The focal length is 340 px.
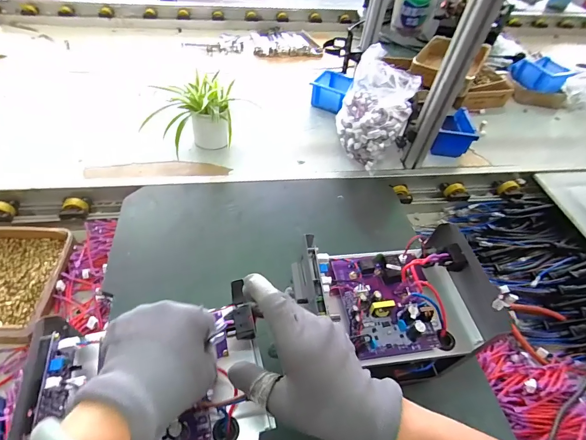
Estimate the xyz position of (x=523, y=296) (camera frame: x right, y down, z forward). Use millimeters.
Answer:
(460, 153, 699)

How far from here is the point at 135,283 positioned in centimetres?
57.3

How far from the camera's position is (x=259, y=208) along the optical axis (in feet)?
2.27

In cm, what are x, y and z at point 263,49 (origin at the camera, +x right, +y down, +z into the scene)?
(-12.1, -67.7, 133.4)

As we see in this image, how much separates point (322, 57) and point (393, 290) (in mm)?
1212

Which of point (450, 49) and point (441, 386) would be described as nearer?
point (441, 386)

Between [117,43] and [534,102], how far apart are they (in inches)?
60.05

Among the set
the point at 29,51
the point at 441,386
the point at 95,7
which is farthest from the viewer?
the point at 95,7

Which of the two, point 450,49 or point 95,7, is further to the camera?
point 95,7

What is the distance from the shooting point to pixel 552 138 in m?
1.16

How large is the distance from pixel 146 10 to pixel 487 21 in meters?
1.38

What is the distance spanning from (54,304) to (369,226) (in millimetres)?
621

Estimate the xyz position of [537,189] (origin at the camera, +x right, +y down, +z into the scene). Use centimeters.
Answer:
(60.9, -7.5, 87.6)

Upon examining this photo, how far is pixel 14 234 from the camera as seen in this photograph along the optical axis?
66.0 cm

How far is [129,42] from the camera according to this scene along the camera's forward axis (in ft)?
4.39

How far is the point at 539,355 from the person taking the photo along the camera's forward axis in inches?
24.76

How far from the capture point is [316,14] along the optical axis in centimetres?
155.3

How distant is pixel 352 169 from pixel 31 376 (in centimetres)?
67.7

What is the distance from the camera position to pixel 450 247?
44.1 centimetres

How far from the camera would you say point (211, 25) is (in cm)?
148.2

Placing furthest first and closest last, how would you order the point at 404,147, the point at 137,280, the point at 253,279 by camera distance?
the point at 404,147
the point at 137,280
the point at 253,279

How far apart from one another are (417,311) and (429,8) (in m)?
0.45

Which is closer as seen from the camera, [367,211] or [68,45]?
[367,211]
